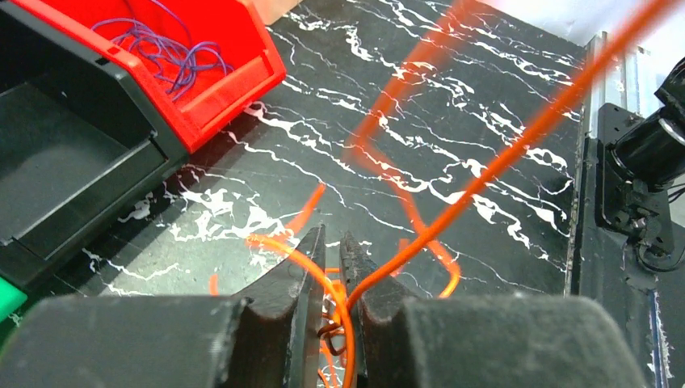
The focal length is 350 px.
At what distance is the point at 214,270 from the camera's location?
0.236 metres

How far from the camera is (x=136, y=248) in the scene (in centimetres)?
23.4

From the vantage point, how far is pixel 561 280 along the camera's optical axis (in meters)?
0.284

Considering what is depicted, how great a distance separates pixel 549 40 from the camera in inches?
19.80

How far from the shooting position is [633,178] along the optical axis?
356 mm

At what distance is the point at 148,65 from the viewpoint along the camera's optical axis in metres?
0.321

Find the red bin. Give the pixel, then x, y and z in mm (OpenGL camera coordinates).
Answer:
[217, 88], at (-89, 82, -262)

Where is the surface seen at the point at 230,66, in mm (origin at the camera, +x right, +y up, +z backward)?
(-99, 122, -326)

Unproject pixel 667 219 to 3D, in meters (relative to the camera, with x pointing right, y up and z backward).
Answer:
(0.325, -0.022, -0.338)

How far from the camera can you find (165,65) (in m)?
0.325

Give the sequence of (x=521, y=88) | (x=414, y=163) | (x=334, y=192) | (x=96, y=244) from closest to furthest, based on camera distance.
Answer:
(x=96, y=244) < (x=334, y=192) < (x=414, y=163) < (x=521, y=88)

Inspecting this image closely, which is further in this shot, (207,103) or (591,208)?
(591,208)

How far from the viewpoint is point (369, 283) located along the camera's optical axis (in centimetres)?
8.8

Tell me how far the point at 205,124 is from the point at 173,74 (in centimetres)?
10.5

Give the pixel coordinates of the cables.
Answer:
(527, 141)

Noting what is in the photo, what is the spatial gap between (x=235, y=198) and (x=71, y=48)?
138 mm

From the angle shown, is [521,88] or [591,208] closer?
[591,208]

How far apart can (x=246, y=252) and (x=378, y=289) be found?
0.179 meters

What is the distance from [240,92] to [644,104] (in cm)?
51.9
